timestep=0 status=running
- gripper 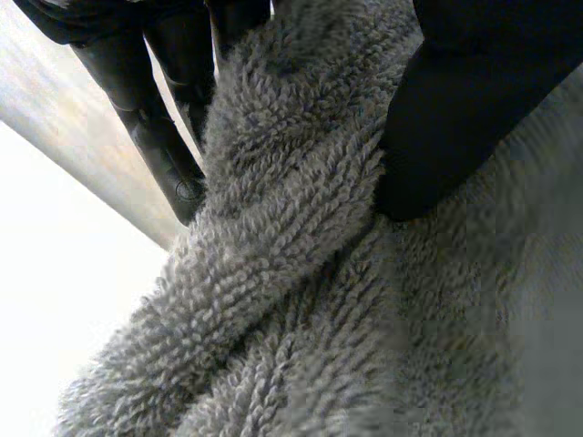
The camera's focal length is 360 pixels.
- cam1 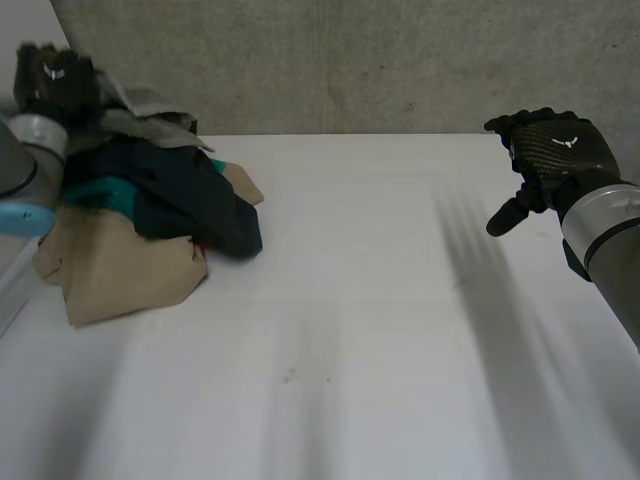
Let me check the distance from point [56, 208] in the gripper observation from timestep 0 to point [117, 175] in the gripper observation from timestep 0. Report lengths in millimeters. 92 mm or so.
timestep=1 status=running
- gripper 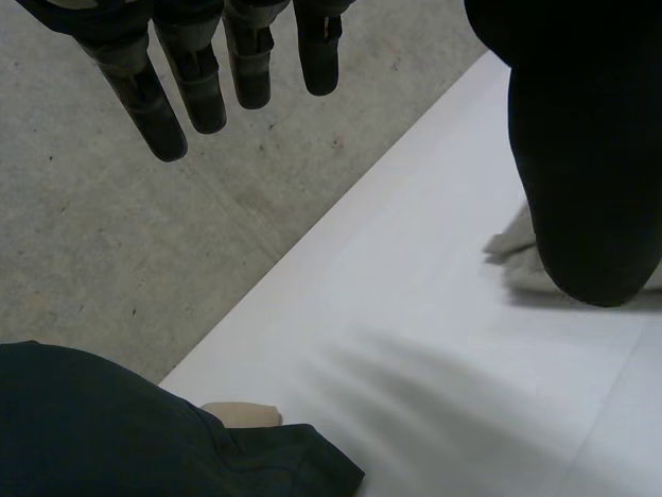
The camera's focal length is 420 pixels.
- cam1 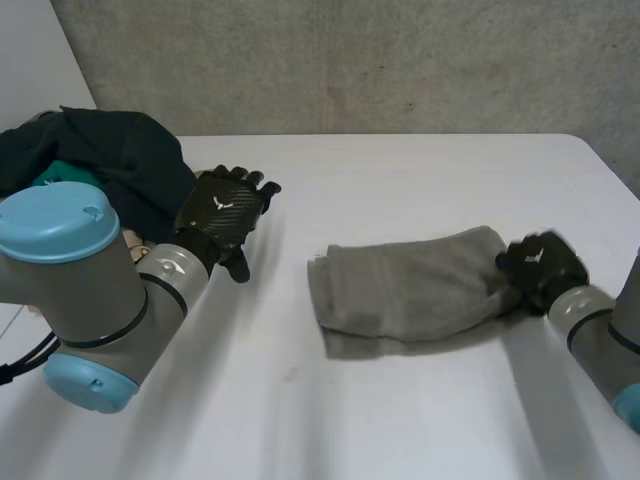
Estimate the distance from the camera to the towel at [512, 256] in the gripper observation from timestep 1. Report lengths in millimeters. The towel at [512, 256] in the gripper observation from timestep 1 sits about 304 mm away.
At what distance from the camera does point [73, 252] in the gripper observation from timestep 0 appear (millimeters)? Depth: 473 mm.
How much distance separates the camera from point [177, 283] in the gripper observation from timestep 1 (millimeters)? That's 616 mm.
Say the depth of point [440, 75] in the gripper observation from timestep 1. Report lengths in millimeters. About 839 mm from the camera.
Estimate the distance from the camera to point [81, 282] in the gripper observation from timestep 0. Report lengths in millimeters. Estimated at 467 mm.
